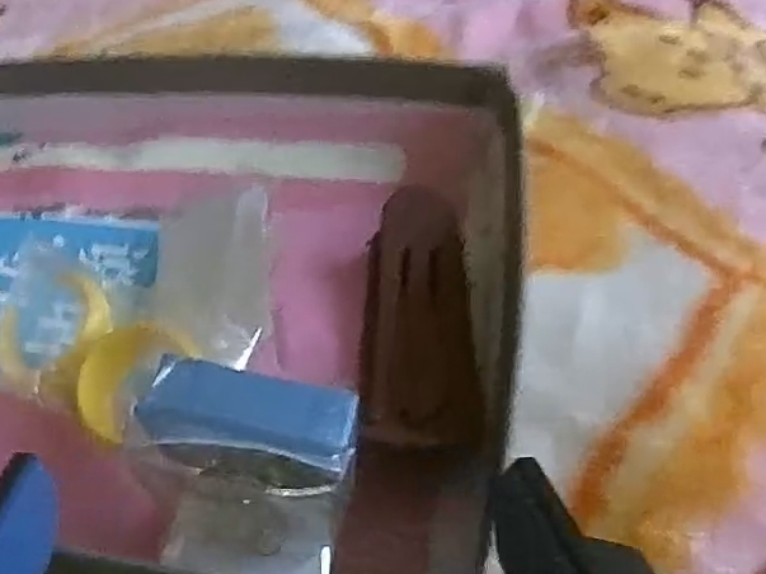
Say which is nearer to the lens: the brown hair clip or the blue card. The blue card.
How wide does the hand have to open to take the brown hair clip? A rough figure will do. 3 centimeters.
